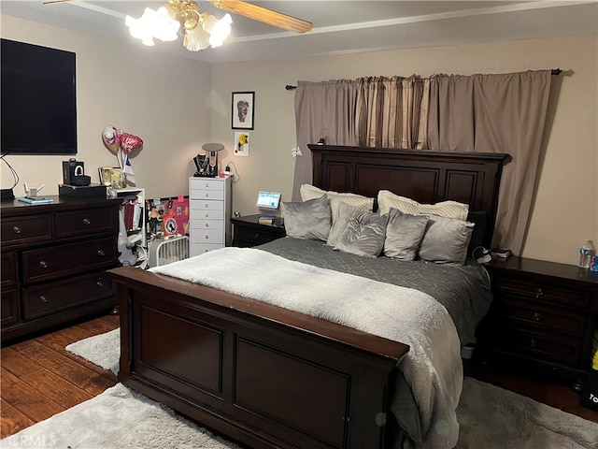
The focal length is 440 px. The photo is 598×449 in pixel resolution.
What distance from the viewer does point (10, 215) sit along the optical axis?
117 inches

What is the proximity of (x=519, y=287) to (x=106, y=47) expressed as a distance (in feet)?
12.7

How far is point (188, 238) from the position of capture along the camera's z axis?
482 cm

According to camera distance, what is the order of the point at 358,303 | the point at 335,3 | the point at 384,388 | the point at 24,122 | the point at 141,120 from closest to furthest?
the point at 384,388 → the point at 358,303 → the point at 335,3 → the point at 24,122 → the point at 141,120

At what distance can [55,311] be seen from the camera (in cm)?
333

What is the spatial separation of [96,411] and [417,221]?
233cm

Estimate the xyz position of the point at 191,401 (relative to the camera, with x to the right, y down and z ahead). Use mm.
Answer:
(-579, 951, 2375)

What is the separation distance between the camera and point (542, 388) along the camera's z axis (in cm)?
294

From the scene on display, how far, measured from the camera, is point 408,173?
371 cm

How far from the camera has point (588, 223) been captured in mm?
3188

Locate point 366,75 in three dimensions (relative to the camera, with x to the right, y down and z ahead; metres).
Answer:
(0.61, -1.34, 3.98)

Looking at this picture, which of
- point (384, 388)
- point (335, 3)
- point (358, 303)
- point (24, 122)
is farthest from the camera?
point (24, 122)

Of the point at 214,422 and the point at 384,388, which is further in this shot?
the point at 214,422

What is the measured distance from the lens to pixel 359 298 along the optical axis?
2205mm

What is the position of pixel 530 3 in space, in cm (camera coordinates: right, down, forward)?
(138, -132, 265)

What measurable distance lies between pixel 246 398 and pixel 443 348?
0.98m

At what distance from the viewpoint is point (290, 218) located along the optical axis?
146 inches

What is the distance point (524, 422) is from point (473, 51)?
2645 mm

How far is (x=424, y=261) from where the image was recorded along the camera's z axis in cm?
313

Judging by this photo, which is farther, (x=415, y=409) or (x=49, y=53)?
(x=49, y=53)

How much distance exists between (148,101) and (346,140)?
1989 millimetres

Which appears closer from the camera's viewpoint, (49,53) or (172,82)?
(49,53)

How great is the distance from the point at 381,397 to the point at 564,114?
2592mm
